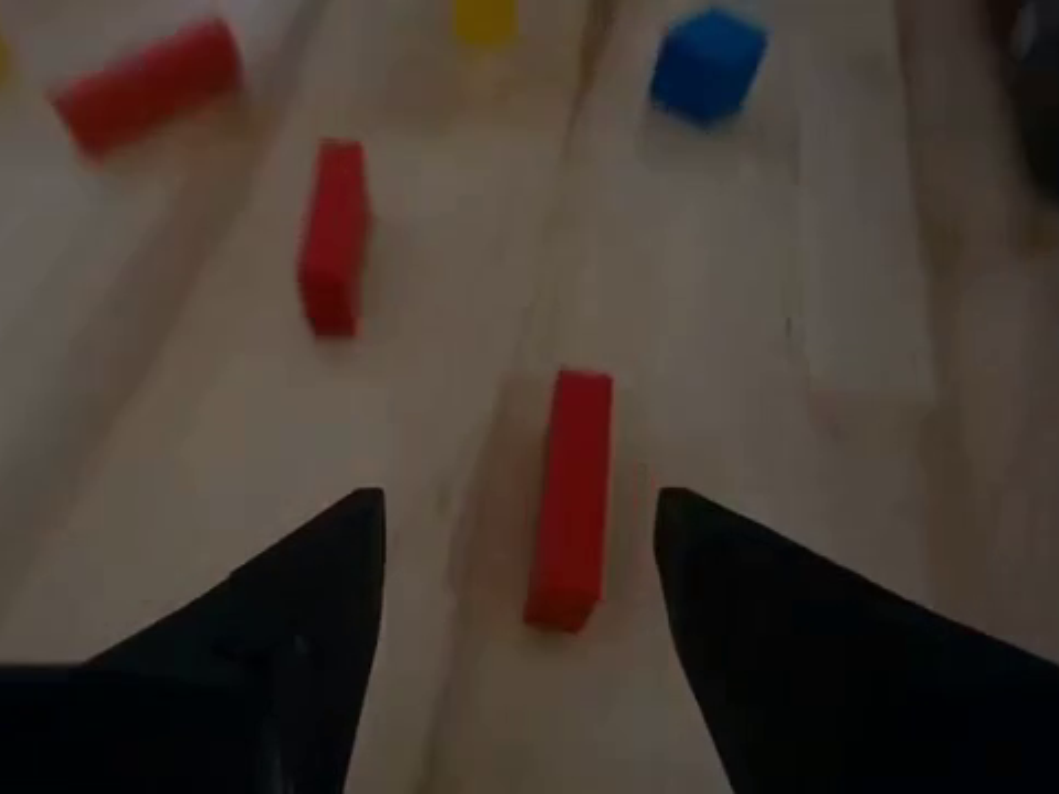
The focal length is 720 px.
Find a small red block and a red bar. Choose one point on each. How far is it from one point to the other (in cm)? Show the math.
Small red block: at (568, 572), depth ≈ 16.4 cm
Red bar: at (115, 106), depth ≈ 27.5 cm
Offset in the image plane ≈ 22.1 cm
Depth offset = 27.5 − 16.4 = 11.1 cm
Total distance = √(offset in the image plane² + depth offset²) = √(22.1² + 11.1²) = 24.7 cm
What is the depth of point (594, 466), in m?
0.176
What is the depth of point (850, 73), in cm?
31.2
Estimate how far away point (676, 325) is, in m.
0.238
